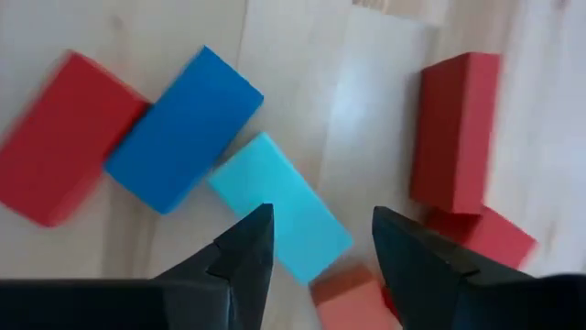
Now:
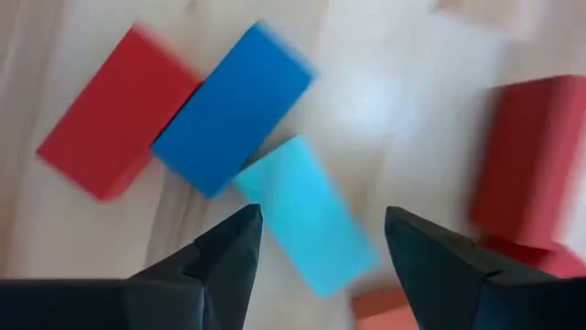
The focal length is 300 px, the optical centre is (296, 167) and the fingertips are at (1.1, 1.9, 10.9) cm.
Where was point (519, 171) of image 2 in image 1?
[447, 145]
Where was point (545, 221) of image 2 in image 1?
[472, 189]
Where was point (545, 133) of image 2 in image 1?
[462, 106]
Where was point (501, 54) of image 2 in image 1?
[421, 39]
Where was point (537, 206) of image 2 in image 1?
[464, 176]
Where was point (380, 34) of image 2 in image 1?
[305, 33]
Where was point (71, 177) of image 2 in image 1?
[11, 207]
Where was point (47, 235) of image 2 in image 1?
out of view
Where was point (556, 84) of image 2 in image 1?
[466, 61]
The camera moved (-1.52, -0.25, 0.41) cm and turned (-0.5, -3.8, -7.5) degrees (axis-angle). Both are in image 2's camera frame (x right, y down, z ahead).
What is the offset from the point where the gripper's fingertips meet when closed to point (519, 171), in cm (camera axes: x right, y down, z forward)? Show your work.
Match in image 1: (447, 145)
Lens distortion: small
Corrected for the turn = (447, 145) rotated by (0.5, 3.8, 7.5) degrees = (475, 163)
Disparity in x = 475 - 519 = -44 px
Pixels from centre = 475 - 296 = 179 px
Depth = (focal length · move right - pixels from centre · move ahead) / disparity = (300 · (-1.52) - 179 · 0.41) / (-44) = (-456 - 73.39) / (-44) = -529.39 / (-44) = 12.0 cm
Right of the camera = (x - centre x) · depth / focal length = (519 - 296) · 12.0 / 300 = 8.9 cm
Down from the camera = (y - centre y) · depth / focal length = (171 - 167) · 12.0 / 300 = 0.2 cm
From the fingertips = (right, down, depth) - fingertips = (8.9, 0.2, 12.0) - (1.1, 1.9, 10.9) = (7.8, -1.7, 1.1) cm
Is that point where the fingertips would close? no
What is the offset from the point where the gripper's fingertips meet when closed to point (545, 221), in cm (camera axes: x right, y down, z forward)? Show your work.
Match in image 1: (472, 189)
Lens distortion: small
Corrected for the turn = (472, 189) rotated by (0.5, 3.8, 7.5) degrees = (495, 212)
Disparity in x = 495 - 545 = -50 px
Pixels from centre = 495 - 296 = 199 px
Depth = (focal length · move right - pixels from centre · move ahead) / disparity = (300 · (-1.52) - 199 · 0.41) / (-50) = (-456 - 81.59) / (-50) = -537.59 / (-50) = 10.8 cm
Right of the camera = (x - centre x) · depth / focal length = (545 - 296) · 10.8 / 300 = 9.0 cm
Down from the camera = (y - centre y) · depth / focal length = (221 - 167) · 10.8 / 300 = 1.9 cm
From the fingertips = (right, down, depth) - fingertips = (9.0, 1.9, 10.8) - (1.1, 1.9, 10.9) = (7.9, 0.0, -0.1) cm
Is that point where the fingertips would close? no
